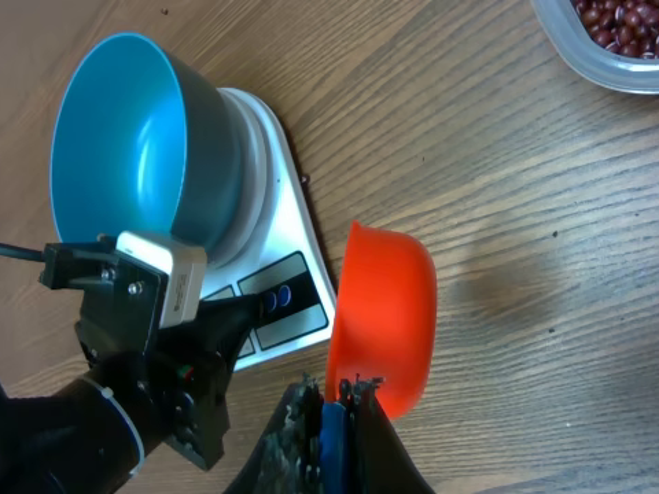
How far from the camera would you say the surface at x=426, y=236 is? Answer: Maybe 27.7 cm.
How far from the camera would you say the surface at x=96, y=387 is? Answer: Maybe 22.8 cm.
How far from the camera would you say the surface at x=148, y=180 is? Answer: Maybe 37.3 cm.
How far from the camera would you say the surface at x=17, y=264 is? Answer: Maybe 62.6 cm.
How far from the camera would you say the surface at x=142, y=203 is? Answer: Maybe 37.5 cm.
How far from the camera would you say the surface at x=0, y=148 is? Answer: Maybe 67.3 cm.
